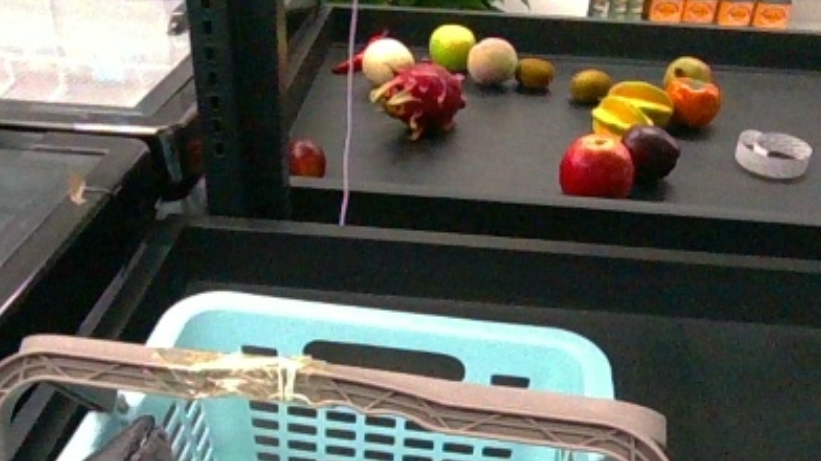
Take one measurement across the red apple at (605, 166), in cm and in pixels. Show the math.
Real size ≈ 9.6 cm
Opposite edges: (560, 163), (633, 168)
Size in the image = sqrt((633 - 560)^2 + (168 - 163)^2) = 73 px
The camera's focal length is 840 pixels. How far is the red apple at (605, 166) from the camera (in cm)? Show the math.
Distance = focal length * real size / size in the image = 840 * 9.6 / 73 = 110.5 cm
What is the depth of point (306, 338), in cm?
57.1
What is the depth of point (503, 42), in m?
1.455
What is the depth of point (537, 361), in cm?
55.6
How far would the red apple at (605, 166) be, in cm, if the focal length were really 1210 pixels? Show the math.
Distance = focal length * real size / size in the image = 1210 * 9.6 / 73 = 159.1 cm
